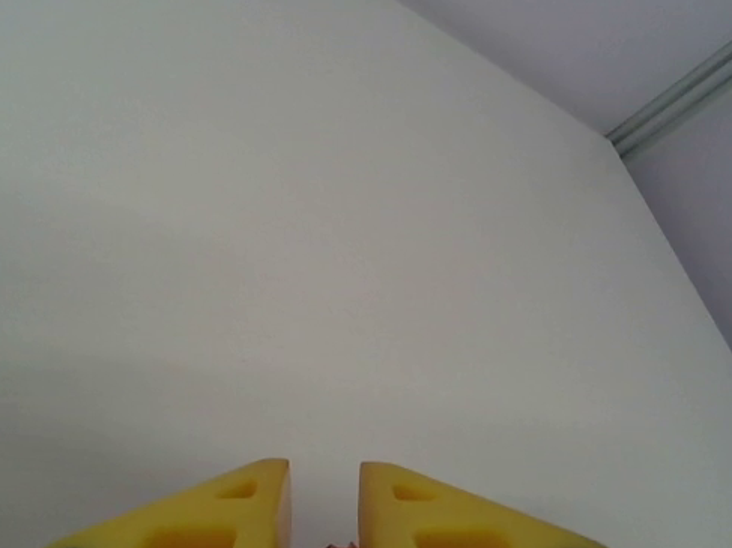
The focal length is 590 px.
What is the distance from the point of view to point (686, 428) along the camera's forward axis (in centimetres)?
41.3

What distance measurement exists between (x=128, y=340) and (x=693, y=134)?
83.2cm

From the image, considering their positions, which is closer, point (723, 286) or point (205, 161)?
point (205, 161)

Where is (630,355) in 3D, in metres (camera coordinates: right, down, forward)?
(0.181, 0.056, 0.417)

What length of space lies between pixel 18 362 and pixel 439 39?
44.1 centimetres

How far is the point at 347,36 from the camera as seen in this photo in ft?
1.316

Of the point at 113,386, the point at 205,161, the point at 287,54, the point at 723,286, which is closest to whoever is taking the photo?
the point at 113,386

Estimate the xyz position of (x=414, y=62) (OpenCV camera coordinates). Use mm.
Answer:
(36, -160, 448)

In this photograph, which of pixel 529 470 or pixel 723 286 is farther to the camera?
pixel 723 286

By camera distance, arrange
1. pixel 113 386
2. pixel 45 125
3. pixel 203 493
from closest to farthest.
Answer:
pixel 203 493, pixel 113 386, pixel 45 125

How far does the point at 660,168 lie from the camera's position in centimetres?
82.9

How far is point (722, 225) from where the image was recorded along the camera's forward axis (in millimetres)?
748

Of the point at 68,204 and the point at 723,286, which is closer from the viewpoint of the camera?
the point at 68,204

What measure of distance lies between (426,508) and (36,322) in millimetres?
144

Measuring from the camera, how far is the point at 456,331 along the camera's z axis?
0.302 m

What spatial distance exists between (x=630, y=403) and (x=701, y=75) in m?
0.566

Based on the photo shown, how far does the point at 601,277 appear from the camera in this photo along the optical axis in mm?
456

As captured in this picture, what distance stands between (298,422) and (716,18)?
2.422ft

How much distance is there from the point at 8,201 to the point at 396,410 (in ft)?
0.540

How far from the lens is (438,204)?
358 mm

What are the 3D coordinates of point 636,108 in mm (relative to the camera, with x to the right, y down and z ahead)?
(363, -222, 815)

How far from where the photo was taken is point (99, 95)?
233 mm

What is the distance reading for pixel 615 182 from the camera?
0.604m
